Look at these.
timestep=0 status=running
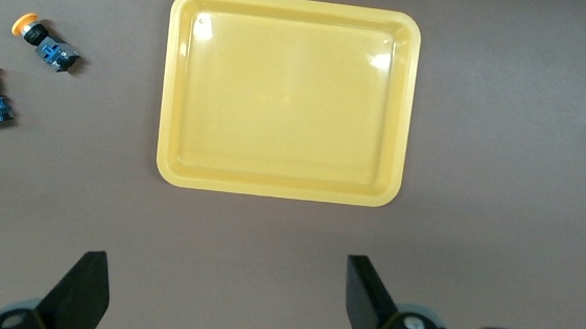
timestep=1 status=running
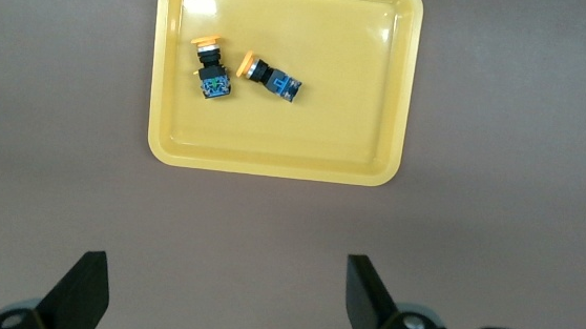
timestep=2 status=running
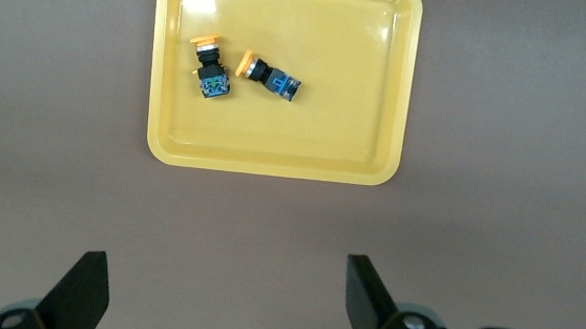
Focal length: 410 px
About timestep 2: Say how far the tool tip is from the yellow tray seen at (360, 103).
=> I estimate 42.7 centimeters.
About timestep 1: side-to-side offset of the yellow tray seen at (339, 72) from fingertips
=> It's 12.5 centimeters right.
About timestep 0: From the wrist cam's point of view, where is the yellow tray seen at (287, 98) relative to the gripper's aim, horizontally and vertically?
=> Translate 5.6 centimeters right and 3.6 centimeters up.
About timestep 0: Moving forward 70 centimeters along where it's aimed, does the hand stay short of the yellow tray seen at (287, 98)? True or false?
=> False
